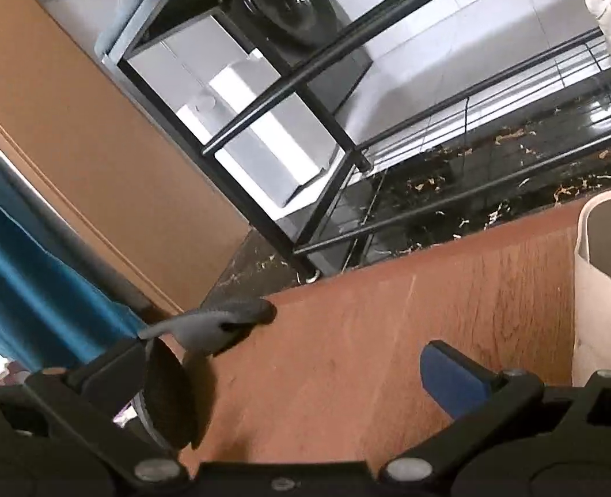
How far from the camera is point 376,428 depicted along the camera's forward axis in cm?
36.5

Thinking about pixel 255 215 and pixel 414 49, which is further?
pixel 414 49

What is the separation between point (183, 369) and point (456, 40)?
116.5 centimetres

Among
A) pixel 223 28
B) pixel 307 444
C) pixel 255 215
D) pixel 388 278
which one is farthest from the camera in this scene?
pixel 223 28

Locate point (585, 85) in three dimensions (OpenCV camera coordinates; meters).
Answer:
(0.418, -0.239, 0.503)

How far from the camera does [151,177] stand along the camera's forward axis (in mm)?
913

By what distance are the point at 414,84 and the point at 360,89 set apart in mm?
423

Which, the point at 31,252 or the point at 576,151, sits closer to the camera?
the point at 576,151

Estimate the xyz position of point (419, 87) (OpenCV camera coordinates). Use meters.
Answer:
(0.303, -0.419, 1.044)

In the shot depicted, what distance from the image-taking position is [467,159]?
0.604m

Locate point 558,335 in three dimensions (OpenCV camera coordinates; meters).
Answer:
(0.205, 0.070, 0.297)

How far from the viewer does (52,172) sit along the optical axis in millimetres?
752

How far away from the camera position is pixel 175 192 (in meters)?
0.946

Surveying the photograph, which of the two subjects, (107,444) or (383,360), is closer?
(107,444)

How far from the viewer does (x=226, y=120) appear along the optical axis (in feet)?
3.085

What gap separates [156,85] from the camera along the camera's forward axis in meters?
1.001

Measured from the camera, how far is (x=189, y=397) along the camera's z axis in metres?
0.624

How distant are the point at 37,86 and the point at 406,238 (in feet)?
2.668

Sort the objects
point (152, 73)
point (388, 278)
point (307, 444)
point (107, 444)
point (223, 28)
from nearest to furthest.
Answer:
point (107, 444) < point (307, 444) < point (388, 278) < point (152, 73) < point (223, 28)

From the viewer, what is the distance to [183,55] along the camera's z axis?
1.087m

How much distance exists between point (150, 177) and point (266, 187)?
28.3cm

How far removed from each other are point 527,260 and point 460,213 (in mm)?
152

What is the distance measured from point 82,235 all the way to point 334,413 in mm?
668
